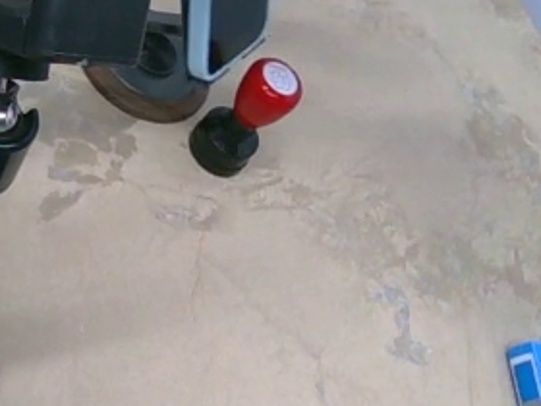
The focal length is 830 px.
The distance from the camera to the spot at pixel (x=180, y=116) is 54cm.
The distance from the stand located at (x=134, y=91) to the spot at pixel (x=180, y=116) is 4cm.
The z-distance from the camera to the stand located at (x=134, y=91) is 52cm.
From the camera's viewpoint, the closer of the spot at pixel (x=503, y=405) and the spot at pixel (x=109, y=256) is the spot at pixel (x=109, y=256).
